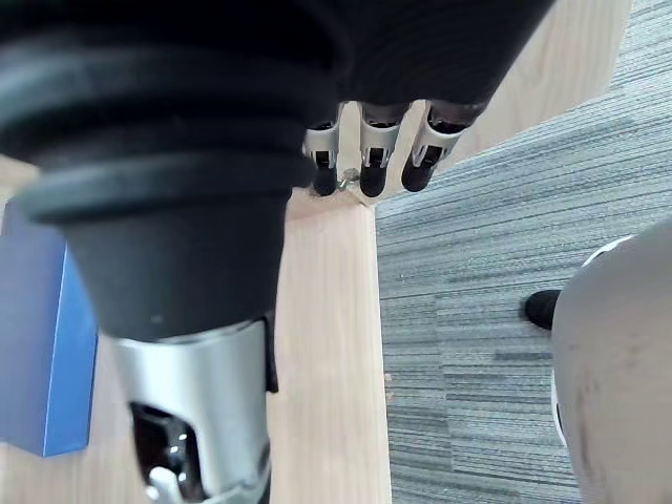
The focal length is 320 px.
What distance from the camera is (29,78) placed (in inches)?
1.53

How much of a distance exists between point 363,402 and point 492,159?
1.758ft

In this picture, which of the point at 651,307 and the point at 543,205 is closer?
the point at 651,307

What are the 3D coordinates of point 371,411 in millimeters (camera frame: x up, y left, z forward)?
(-278, -82, 595)

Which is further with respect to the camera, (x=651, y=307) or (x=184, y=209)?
(x=651, y=307)

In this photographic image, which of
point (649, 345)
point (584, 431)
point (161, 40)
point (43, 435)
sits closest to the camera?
point (161, 40)

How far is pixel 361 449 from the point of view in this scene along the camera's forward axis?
0.58 meters

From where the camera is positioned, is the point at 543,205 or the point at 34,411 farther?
the point at 543,205

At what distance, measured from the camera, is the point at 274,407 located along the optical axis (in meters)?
0.69

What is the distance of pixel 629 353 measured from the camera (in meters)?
0.12

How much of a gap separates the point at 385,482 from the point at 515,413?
0.26 meters

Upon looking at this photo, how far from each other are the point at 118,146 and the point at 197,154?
1.0 centimetres

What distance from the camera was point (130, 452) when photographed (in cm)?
31.2

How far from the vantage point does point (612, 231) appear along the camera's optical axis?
506mm

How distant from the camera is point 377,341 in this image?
64.3 cm

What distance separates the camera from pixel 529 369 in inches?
20.82

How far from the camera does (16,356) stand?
31.4cm

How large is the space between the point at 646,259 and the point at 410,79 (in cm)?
13.6

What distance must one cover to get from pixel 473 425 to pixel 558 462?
126mm

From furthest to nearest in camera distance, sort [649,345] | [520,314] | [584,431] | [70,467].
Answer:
[520,314]
[70,467]
[584,431]
[649,345]

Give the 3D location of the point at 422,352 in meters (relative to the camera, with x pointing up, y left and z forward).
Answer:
(-0.174, -0.187, 0.621)

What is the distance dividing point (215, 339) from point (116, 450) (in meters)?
0.38

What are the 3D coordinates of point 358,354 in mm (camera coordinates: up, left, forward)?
(-180, -62, 625)
